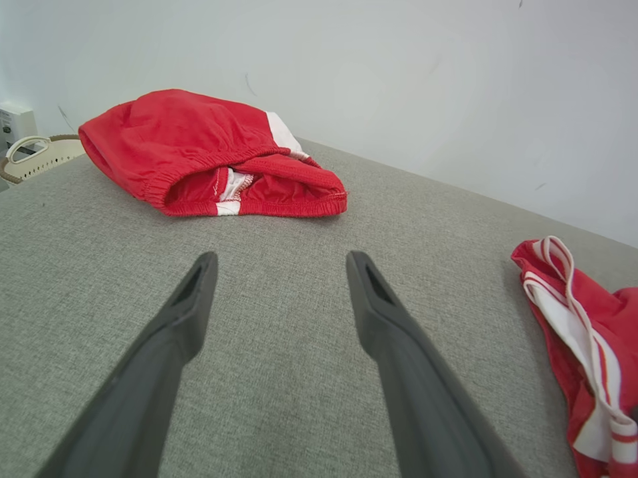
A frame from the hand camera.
I want to know how far the spot at (325, 119) is from the camera. In centimeters, please. Use a full sentence. Answer: The image puts the spot at (325, 119) at a depth of 59 cm.
For the spot at (169, 229) and the spot at (163, 362), how much farther from the camera is the first (centimeters)? Use a full sentence. Answer: Relative to the camera, the spot at (169, 229) is deeper than the spot at (163, 362) by 16 cm.
Report the depth value at the spot at (568, 184). In centimeters, please. Use a full sentence. Answer: Looking through the camera, the spot at (568, 184) is about 59 cm away.
is the spot at (33, 130) nearer to camera compared to the spot at (199, 454) Answer: No.
Please compute the straight-line distance between the spot at (163, 362) and the spot at (522, 165). In centimeters, please. Use a full sentence. Answer: As the crow flies, the spot at (163, 362) to the spot at (522, 165) is 66 cm.
From where this photo was taken, how far away is the spot at (522, 165) (centimeters)? Use a full sentence. Answer: The z-distance from the camera to the spot at (522, 165) is 59 cm.
